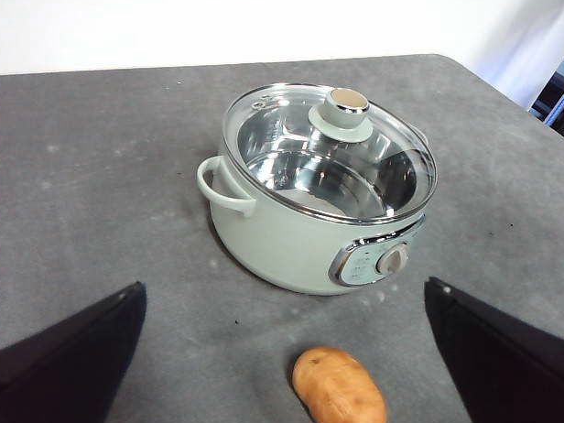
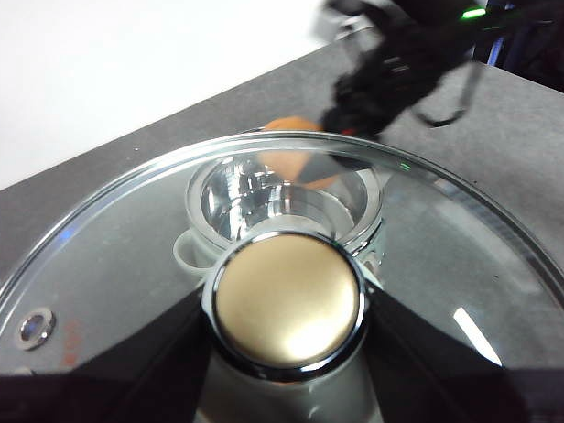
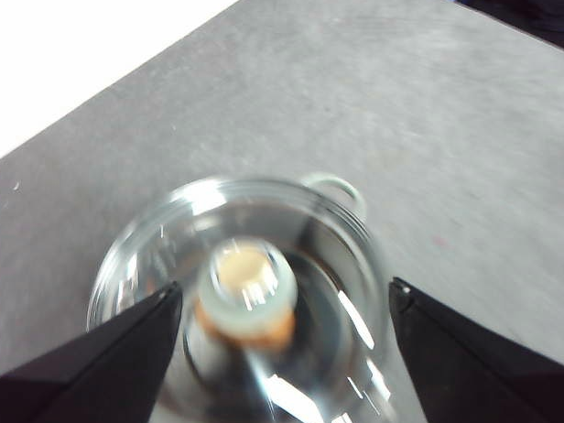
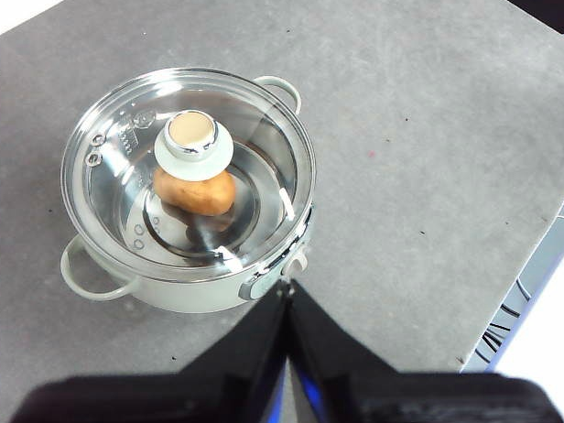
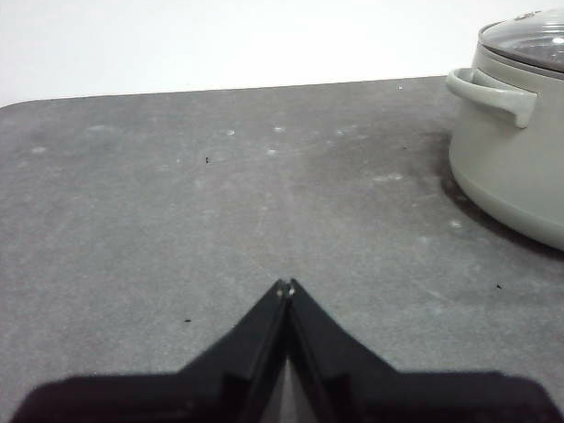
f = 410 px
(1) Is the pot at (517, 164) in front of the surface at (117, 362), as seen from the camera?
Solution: no
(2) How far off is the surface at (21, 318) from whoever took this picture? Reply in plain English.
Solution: In camera coordinates, the surface at (21, 318) has a depth of 28.4 centimeters.
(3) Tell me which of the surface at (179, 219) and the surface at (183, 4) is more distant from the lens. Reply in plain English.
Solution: Checking the surface at (179, 219) against the surface at (183, 4), the farther from the camera turns out to be the surface at (183, 4).
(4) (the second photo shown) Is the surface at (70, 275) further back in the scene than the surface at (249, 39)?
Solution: no
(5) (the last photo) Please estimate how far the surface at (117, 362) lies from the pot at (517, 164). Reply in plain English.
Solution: From the surface at (117, 362) to the pot at (517, 164) it is 30.1 centimeters.
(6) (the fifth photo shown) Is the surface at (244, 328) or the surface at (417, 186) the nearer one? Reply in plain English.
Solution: Looking at the surface at (244, 328) and the surface at (417, 186), the camera sits closer to the surface at (244, 328).
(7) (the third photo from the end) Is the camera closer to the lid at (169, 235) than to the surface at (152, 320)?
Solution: no
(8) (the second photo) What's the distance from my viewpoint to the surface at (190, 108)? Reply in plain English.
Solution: The surface at (190, 108) lies at roughly 87.1 centimeters from the camera.
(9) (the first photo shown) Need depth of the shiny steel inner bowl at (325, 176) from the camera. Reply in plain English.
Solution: Looking through the camera, the shiny steel inner bowl at (325, 176) is about 56.1 centimeters away.
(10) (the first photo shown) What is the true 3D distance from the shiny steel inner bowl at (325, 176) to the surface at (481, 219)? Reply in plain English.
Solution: The straight-line distance between the shiny steel inner bowl at (325, 176) and the surface at (481, 219) is 26.7 centimeters.
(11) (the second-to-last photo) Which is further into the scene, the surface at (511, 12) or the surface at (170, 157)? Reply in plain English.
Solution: Of the pair the surface at (511, 12) and the surface at (170, 157), the one farther out is the surface at (511, 12).
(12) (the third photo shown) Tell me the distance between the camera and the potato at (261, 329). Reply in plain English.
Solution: The scene depth at the potato at (261, 329) is 29.2 centimeters.
